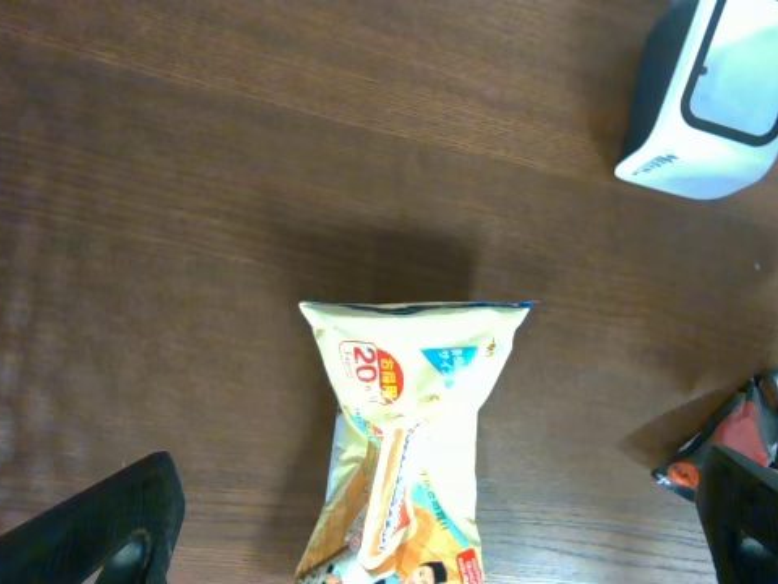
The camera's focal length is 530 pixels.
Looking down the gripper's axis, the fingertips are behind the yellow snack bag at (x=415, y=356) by 6.7 in.
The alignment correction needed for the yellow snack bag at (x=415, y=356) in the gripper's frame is 0.6 in to the left and 3.3 in down.
